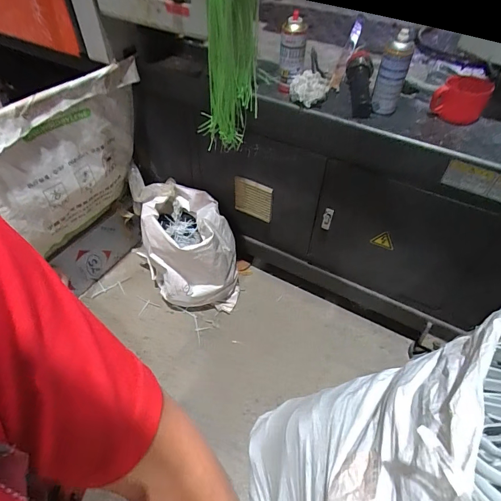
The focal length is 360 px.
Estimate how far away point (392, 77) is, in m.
0.78
